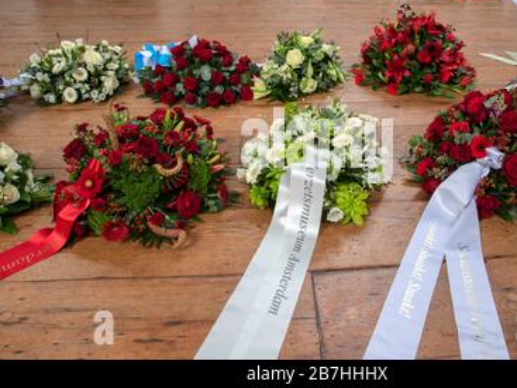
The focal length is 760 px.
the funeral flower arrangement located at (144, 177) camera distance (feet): 7.0
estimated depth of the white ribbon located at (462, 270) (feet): 6.7
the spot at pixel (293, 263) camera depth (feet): 6.8
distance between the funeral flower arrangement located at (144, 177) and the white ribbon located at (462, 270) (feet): 3.0
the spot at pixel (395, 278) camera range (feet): 6.7
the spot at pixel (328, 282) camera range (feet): 6.7
